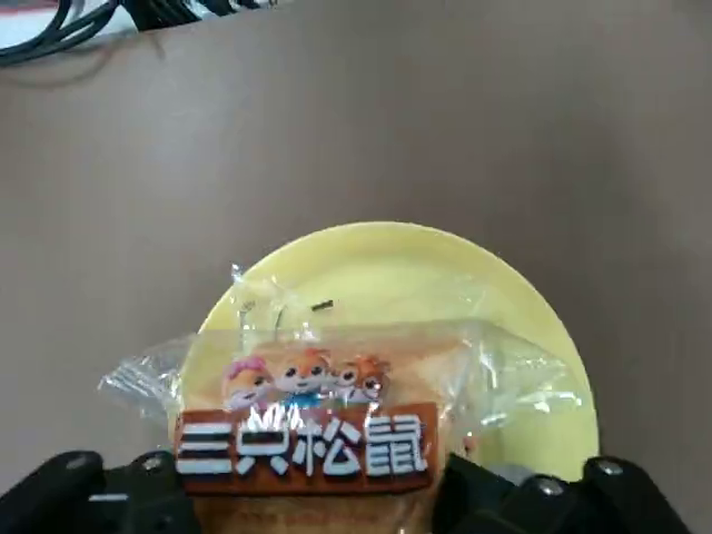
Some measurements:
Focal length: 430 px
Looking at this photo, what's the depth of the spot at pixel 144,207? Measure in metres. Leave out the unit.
0.232
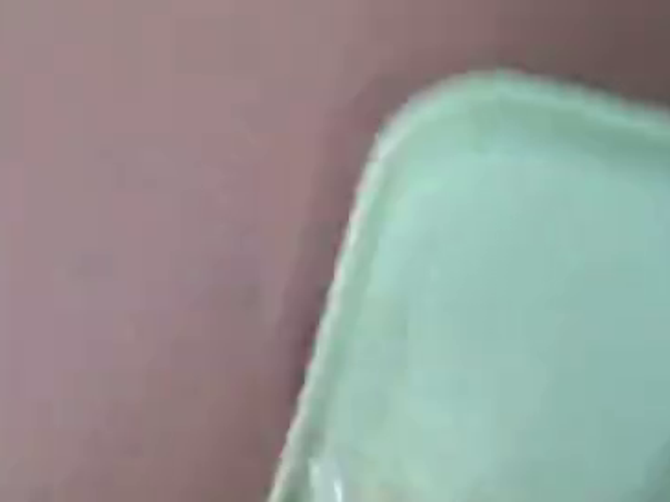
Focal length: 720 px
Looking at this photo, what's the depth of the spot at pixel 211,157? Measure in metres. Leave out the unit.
0.229
